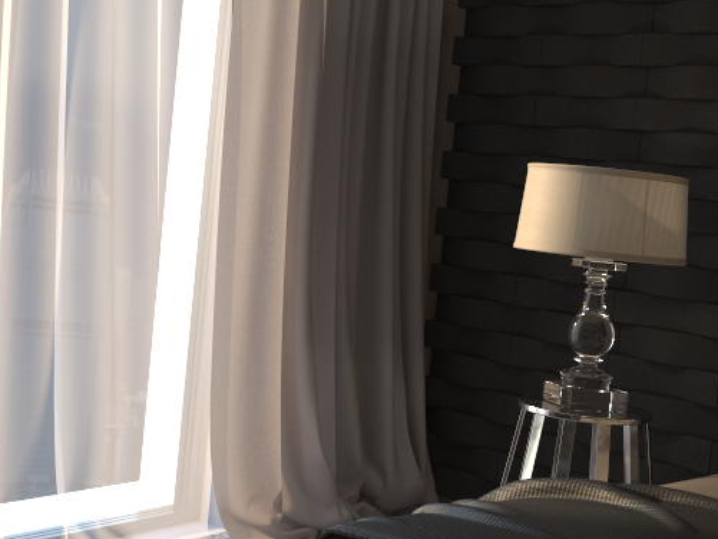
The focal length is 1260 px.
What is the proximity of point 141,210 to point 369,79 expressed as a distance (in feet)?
3.32

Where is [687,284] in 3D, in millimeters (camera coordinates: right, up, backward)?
(974, -45, -3676)

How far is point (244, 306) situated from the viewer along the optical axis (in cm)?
389

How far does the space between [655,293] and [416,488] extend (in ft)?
3.58

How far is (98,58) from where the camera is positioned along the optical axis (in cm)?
337

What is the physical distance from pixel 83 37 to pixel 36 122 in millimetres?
277

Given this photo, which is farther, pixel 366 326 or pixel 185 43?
pixel 366 326

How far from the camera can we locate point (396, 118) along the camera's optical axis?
4.34 meters

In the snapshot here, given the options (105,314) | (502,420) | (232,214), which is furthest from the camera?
(502,420)

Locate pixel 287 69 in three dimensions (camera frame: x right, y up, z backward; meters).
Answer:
(-0.21, 0.61, -3.86)

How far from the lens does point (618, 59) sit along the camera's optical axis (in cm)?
390

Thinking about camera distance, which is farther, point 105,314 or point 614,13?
point 614,13

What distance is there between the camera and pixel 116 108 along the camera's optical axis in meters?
3.48

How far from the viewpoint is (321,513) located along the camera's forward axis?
4.03m

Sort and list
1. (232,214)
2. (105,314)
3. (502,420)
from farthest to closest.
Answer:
(502,420) > (232,214) > (105,314)

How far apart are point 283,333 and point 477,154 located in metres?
0.94

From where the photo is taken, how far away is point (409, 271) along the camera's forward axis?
4.39 meters

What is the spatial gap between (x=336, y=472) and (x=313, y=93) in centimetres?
125

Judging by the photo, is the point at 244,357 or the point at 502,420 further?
the point at 502,420

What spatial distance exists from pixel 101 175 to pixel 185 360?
0.66 meters

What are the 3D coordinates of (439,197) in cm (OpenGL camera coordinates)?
(29, 26, -454)

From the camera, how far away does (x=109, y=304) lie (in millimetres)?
3488

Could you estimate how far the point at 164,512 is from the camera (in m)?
3.80
